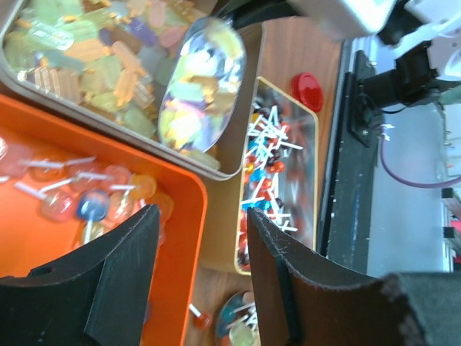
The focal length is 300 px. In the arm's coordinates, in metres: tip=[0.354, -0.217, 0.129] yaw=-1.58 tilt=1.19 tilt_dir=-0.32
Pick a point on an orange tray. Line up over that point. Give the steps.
Orange tray: pixel (11, 238)
Where the gripper would land: (119, 221)
Error right in the image ~ -0.069 m
Error up in the image ~ -0.014 m
Image right, in the arm's axes = (cos(yaw), sin(yaw)) = (cos(-1.58), sin(-1.58)) = (-0.009, -1.000)
Image up, in the arm's axes = (-sin(yaw), cos(yaw)) = (1.000, -0.009)
Move = error right * image right + error up * image up = -0.069 * (-0.009, -1.000) + (-0.014) * (1.000, -0.009) = (-0.013, 0.069) m
Target = tip + move = (0.354, -0.217) + (-0.013, 0.069) = (0.341, -0.148) m
Length of the move = sqrt((-0.013)**2 + 0.069**2) = 0.070 m
Lined up before moving (within 0.02 m)? 0.070 >= 0.02, so no
